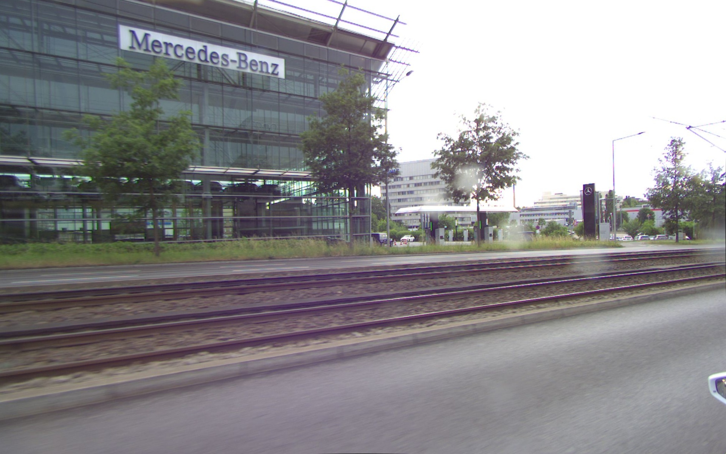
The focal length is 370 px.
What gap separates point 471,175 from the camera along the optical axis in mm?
29628

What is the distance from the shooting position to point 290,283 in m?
8.87

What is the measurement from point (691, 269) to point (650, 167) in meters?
44.1

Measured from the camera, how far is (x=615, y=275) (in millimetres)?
12661

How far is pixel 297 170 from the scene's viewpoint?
34.6 metres

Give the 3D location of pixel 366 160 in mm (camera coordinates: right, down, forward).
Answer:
(42, -4730, 26501)

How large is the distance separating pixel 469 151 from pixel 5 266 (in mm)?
27551

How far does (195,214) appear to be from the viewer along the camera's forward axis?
104 feet

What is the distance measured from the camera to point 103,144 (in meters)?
16.8

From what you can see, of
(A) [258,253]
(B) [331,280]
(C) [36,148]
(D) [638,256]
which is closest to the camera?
(B) [331,280]

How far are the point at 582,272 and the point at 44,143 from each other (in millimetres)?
34893

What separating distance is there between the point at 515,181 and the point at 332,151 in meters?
14.5

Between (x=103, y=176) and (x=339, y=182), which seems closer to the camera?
(x=103, y=176)

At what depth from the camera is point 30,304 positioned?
6430mm

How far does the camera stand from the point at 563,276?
39.8 feet

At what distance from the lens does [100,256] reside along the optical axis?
57.1ft

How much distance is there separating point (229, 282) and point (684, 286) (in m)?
11.5

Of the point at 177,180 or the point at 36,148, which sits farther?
the point at 36,148

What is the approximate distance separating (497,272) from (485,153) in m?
18.6

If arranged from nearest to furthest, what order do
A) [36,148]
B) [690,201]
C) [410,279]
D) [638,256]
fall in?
[410,279] → [638,256] → [36,148] → [690,201]

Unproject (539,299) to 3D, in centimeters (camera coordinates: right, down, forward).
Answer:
(377, 144, 807)

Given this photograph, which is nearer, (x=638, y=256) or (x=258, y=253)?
(x=638, y=256)

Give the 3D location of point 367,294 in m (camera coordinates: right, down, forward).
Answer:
(0.04, 1.40, 8.35)
